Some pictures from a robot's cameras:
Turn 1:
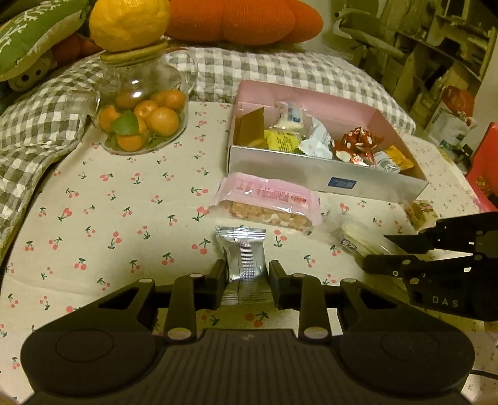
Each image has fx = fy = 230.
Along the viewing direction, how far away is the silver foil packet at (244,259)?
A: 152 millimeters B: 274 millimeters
A
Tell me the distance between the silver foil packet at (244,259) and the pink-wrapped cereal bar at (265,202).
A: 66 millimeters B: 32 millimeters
A
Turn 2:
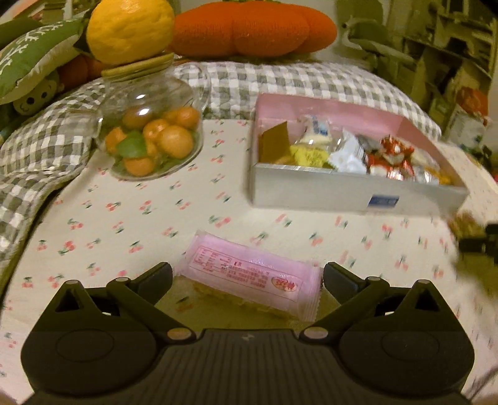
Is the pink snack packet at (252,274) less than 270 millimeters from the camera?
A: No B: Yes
B
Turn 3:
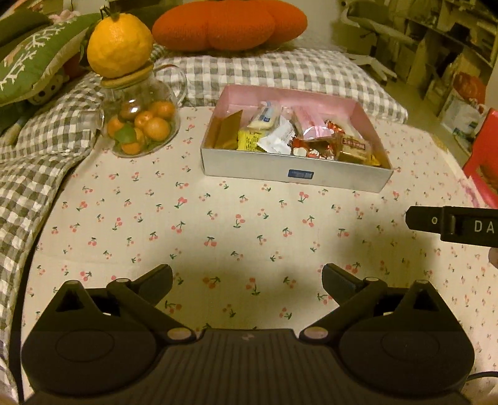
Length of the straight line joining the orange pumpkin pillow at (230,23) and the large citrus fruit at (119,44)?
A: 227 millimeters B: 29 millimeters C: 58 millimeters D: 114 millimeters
A
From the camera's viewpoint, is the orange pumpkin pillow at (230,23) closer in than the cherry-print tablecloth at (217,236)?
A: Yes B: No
B
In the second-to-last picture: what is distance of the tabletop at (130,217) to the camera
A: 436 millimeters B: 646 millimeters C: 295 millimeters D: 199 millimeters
D
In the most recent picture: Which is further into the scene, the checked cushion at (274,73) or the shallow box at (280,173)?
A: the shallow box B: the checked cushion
B
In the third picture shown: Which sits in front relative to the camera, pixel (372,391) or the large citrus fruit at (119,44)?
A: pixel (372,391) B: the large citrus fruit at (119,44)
A
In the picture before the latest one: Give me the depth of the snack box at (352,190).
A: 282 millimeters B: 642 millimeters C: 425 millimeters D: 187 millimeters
D
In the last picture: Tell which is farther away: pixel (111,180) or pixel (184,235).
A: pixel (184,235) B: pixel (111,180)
B
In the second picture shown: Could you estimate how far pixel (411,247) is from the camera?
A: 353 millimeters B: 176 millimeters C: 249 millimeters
B
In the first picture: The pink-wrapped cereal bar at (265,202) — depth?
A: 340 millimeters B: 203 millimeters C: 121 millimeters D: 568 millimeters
B
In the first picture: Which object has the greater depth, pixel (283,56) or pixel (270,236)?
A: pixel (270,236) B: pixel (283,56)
B
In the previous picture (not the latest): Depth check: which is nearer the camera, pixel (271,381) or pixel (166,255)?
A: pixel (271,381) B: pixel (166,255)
A
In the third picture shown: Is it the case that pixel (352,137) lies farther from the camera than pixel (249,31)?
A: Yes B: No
B
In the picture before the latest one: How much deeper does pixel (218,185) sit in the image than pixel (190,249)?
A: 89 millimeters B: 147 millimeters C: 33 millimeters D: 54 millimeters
D
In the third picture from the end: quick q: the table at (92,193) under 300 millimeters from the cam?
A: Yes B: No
A
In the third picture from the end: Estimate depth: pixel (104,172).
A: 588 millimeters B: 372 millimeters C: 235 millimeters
C
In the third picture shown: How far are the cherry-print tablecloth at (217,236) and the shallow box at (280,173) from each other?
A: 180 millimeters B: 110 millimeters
B
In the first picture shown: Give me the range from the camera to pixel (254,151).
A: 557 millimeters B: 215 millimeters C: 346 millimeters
B
